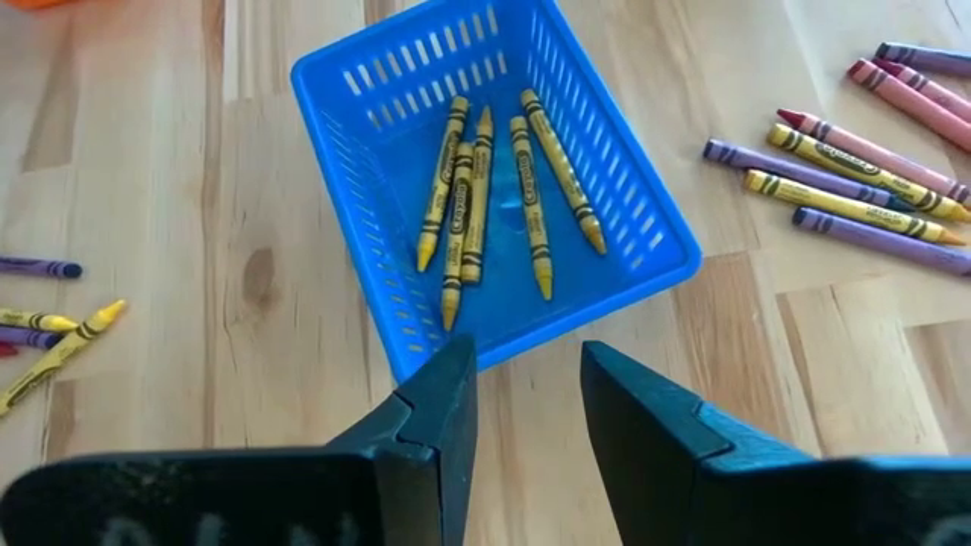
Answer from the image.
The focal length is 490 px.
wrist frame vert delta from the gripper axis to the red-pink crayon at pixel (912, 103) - 50mm up
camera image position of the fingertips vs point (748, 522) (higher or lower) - higher
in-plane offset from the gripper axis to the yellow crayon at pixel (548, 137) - 15mm to the right; 34mm up
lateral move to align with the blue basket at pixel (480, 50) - 18mm to the left
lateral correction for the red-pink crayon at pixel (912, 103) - 181mm to the right
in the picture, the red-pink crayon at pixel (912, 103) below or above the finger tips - above
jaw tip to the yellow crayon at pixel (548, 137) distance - 154mm
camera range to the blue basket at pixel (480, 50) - 235mm
